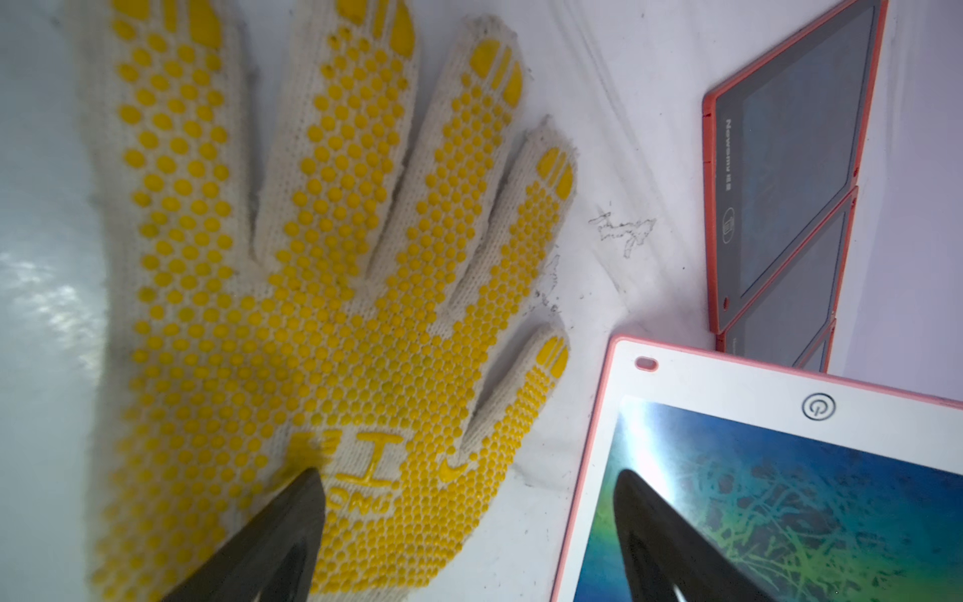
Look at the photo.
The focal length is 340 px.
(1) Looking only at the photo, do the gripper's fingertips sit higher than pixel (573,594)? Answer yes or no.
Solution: Yes.
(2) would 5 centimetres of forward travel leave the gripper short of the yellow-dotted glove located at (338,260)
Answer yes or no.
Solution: No.
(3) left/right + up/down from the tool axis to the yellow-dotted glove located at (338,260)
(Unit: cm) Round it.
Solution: Left 4 centimetres, up 6 centimetres.
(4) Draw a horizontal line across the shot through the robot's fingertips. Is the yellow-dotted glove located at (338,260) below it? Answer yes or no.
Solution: No.
